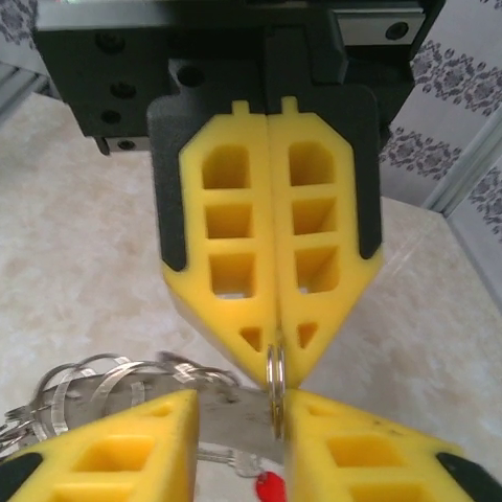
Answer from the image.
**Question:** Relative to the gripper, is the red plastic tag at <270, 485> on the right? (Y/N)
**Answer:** Y

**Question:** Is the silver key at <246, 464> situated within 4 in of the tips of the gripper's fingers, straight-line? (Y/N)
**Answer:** N

